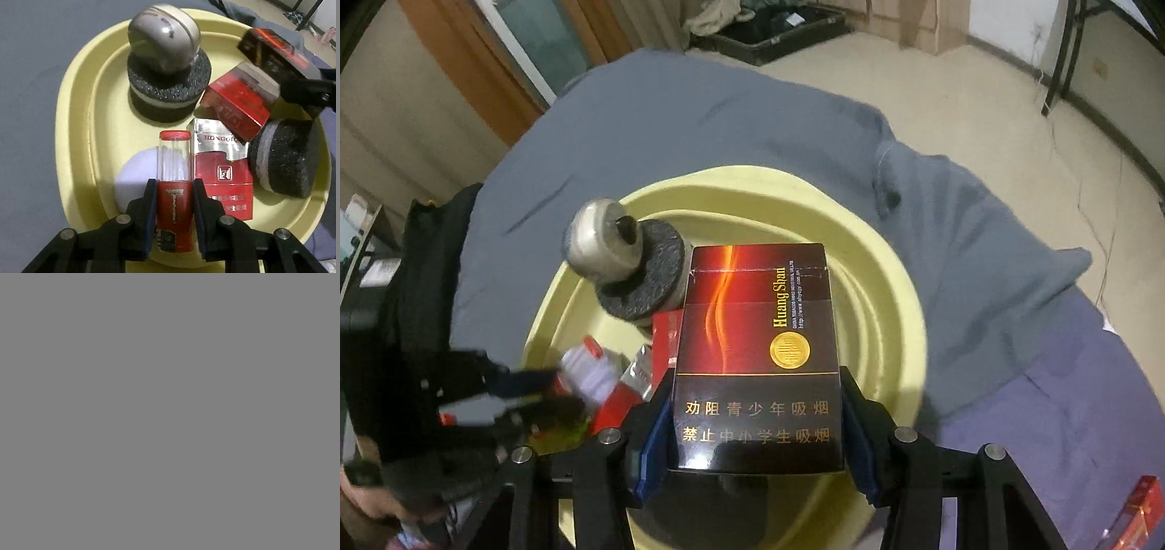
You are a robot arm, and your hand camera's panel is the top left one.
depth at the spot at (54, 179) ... 14.2 cm.
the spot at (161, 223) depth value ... 10.4 cm.
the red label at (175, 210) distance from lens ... 10.3 cm.
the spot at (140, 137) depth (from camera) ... 15.4 cm.
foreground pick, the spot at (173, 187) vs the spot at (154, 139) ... The spot at (173, 187).
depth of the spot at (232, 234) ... 6.5 cm.
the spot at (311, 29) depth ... 129.7 cm.
